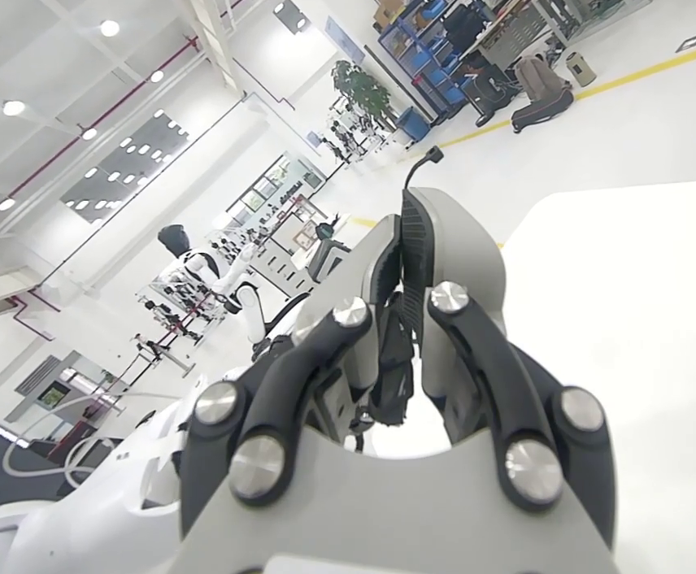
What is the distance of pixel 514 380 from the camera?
0.072m

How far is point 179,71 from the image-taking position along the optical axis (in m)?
6.033

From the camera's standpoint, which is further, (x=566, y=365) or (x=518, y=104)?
(x=518, y=104)

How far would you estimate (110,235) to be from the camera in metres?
6.522

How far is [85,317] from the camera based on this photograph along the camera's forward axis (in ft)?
22.221

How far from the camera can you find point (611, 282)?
1.490ft

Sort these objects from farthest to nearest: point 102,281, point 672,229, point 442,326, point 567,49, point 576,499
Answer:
1. point 102,281
2. point 567,49
3. point 672,229
4. point 442,326
5. point 576,499

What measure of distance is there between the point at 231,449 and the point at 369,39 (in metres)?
4.508

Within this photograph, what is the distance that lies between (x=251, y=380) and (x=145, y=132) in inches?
295.45

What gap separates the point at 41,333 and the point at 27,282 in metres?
0.837

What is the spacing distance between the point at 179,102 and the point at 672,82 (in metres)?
6.870

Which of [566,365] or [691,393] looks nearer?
[691,393]

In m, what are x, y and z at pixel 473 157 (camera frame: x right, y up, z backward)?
(1.176, 1.209, -3.081)

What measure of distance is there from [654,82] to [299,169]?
5.400 meters

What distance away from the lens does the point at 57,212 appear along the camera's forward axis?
21.269 feet

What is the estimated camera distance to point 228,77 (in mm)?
5952

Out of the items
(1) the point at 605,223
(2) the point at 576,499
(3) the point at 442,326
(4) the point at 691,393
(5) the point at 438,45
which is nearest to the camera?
(2) the point at 576,499

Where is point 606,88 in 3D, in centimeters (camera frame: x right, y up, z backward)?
(170.5, 129.6, -195.5)

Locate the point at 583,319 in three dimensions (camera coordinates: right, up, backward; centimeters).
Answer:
(31.6, -4.2, -46.1)

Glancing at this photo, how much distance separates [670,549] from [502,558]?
0.365m

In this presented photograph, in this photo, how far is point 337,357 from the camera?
85mm

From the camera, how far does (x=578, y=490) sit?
0.210 feet

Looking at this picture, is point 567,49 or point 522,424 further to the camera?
point 567,49
